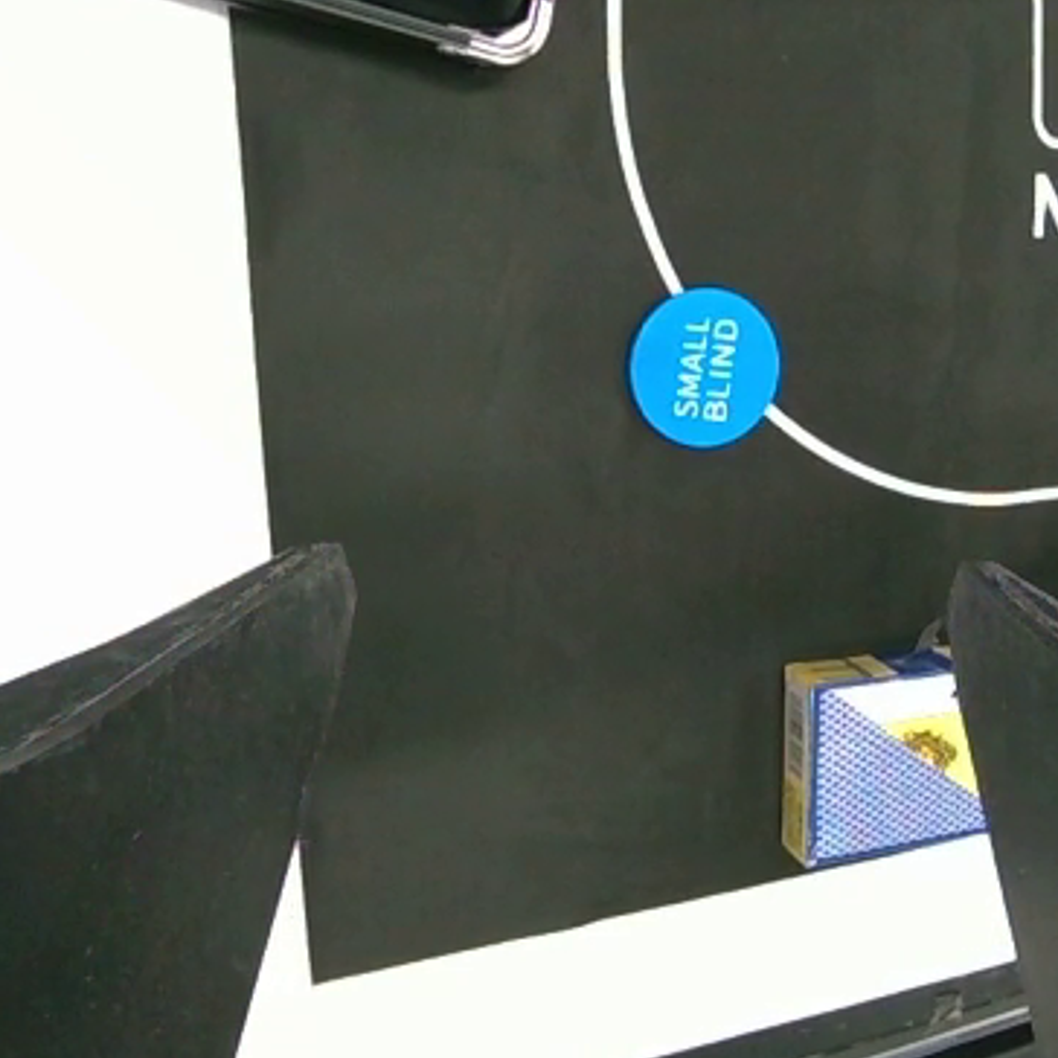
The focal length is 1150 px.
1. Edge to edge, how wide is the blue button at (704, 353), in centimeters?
about 4.9 cm
